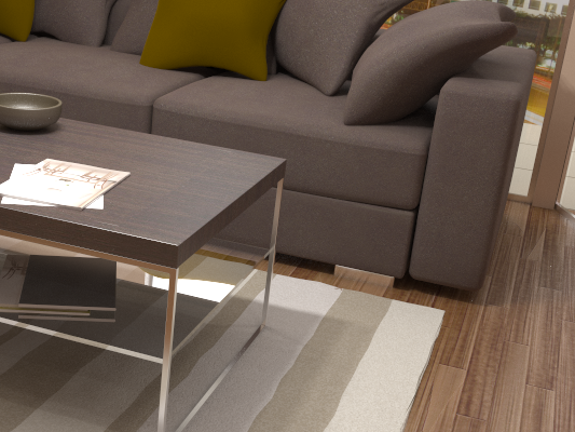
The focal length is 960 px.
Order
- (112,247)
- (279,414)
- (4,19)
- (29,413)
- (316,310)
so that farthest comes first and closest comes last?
(4,19)
(316,310)
(279,414)
(29,413)
(112,247)

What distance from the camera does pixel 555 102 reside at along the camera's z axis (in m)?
4.56

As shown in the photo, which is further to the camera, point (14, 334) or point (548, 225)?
point (548, 225)

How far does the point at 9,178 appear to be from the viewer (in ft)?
7.83

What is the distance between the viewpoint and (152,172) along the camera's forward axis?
258 cm

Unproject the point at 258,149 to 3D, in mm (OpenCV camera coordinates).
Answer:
(-106, -238, 3451)

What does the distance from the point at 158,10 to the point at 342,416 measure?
2.17m

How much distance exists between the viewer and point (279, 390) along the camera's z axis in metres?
2.65

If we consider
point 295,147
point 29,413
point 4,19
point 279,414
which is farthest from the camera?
point 4,19

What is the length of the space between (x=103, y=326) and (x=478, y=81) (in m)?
1.67

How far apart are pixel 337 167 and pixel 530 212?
5.13ft

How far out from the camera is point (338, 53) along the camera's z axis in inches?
147

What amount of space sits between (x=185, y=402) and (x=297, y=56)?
184cm

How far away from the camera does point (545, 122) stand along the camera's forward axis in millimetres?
4622

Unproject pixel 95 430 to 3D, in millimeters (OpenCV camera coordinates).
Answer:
(-478, 534, 2342)

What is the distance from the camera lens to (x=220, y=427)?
2.44 metres

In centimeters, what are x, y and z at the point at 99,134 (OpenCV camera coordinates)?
(-57, -25, 290)

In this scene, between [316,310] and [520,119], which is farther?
[520,119]

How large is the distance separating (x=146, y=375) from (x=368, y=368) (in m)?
0.67

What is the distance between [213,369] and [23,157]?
2.63ft

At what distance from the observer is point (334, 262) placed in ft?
11.5

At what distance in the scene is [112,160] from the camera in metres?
2.65
